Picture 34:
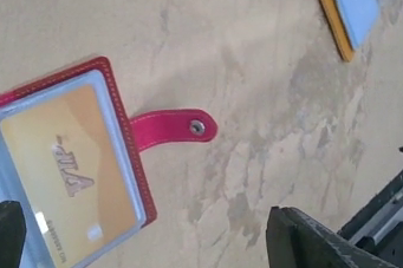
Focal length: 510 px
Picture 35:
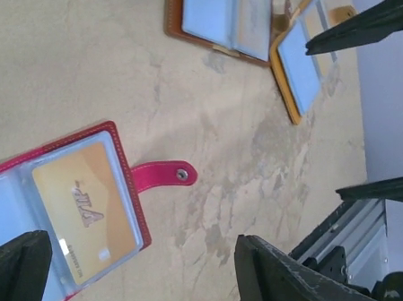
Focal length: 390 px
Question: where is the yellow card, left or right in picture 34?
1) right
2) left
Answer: 2)

